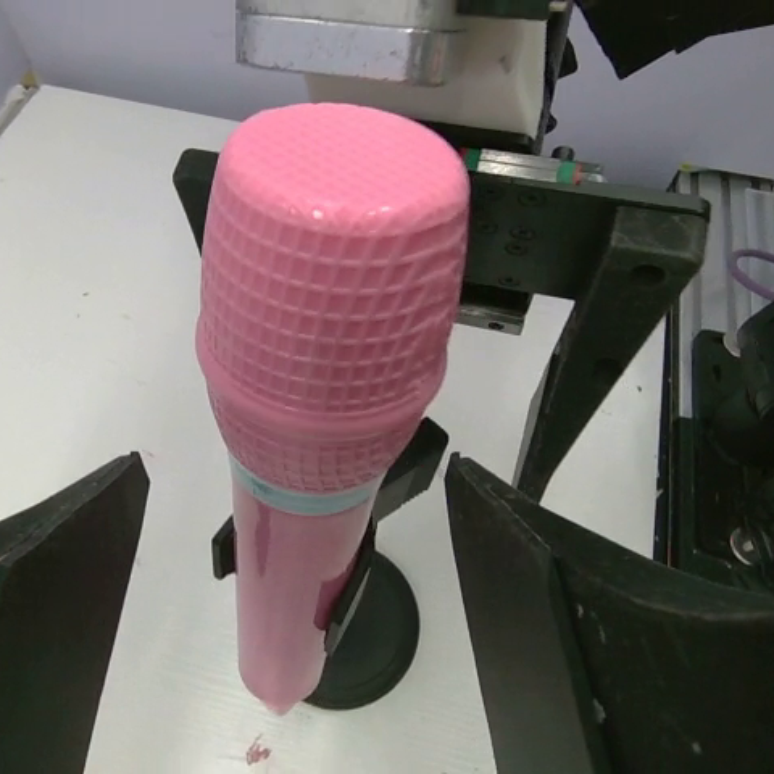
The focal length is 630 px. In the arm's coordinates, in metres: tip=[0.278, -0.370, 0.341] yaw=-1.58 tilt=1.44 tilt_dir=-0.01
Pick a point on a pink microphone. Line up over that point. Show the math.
Pink microphone: pixel (337, 234)
Where the gripper would land: (294, 474)
Offset right in the picture ≈ 0.010 m
Offset up in the picture ≈ -0.002 m
Picture right, in the arm's axes = (cos(yaw), sin(yaw)) = (cos(-1.58), sin(-1.58)) = (-0.009, -1.000)
Picture up, in the arm's axes = (-sin(yaw), cos(yaw)) = (1.000, -0.009)
Move = offset right × picture right + offset up × picture up = 0.010 × (-0.009, -1.000) + (-0.002) × (1.000, -0.009) = (-0.002, -0.010) m
Target = tip + move = (0.278, -0.370) + (-0.002, -0.010) = (0.276, -0.380) m
Distance to move = √((-0.002)² + (-0.010)²) = 0.010 m
Lined up to begin with (within 0.02 m)? 0.010 < 0.02, so yes
